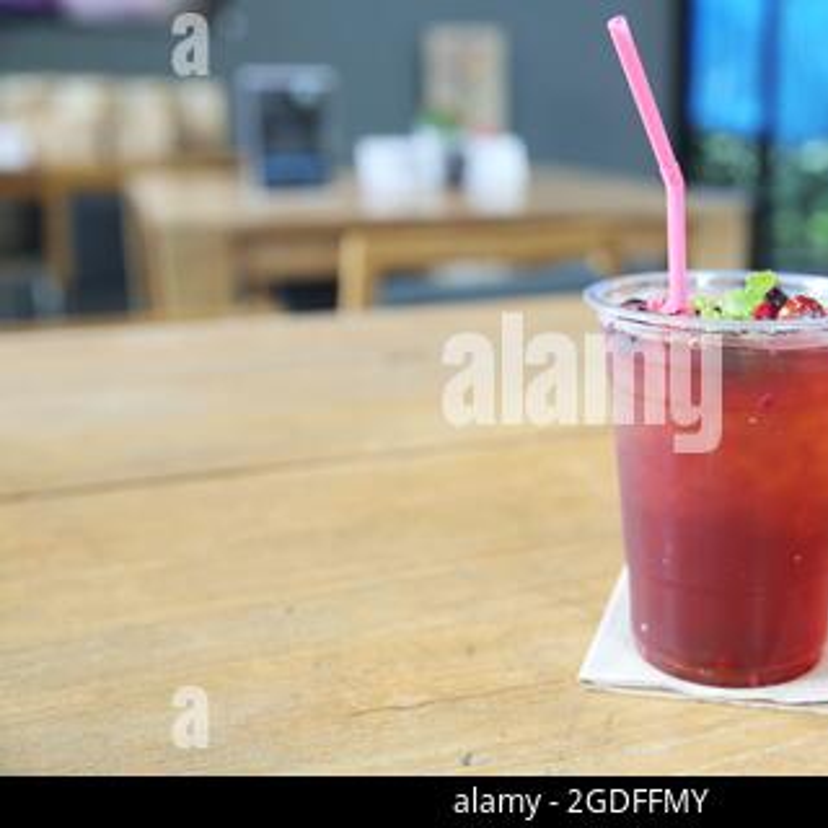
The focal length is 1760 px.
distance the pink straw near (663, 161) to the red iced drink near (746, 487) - 102 millimetres
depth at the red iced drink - 536 millimetres
